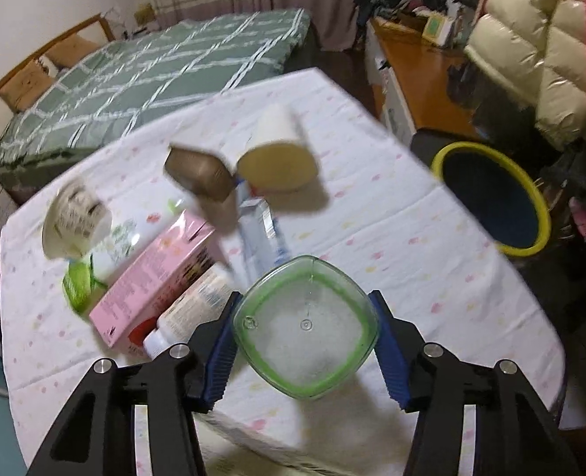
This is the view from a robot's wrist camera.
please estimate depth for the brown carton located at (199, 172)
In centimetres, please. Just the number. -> 23.2
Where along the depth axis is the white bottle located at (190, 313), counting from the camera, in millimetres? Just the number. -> 169
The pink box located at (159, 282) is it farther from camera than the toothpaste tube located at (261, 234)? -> no
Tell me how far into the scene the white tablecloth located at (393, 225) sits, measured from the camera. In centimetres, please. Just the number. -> 25.3
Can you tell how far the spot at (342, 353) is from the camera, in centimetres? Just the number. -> 9.2
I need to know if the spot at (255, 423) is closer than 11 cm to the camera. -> no
